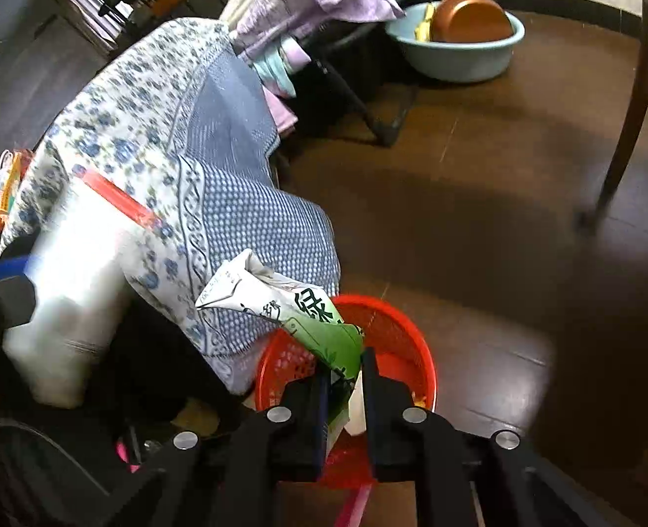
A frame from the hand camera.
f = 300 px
please estimate depth for the surface at (x=407, y=437)
(in cm)
Answer: 6.8 centimetres
Which object lies further away from the lens, the surface at (x=272, y=425) or the surface at (x=482, y=104)?
Answer: the surface at (x=482, y=104)
Now find how far the surface at (x=270, y=447) is from the surface at (x=482, y=104). (in cm)
Answer: 80.7 centimetres
Which is the more faraway one, the surface at (x=444, y=100) or the surface at (x=256, y=101)?
Answer: the surface at (x=444, y=100)
In this picture, how far from the camera is the surface at (x=270, y=447) (cm)?
Answer: 6.4 centimetres
what depth is the surface at (x=376, y=420) at
(in cm)
Answer: 7.5 centimetres
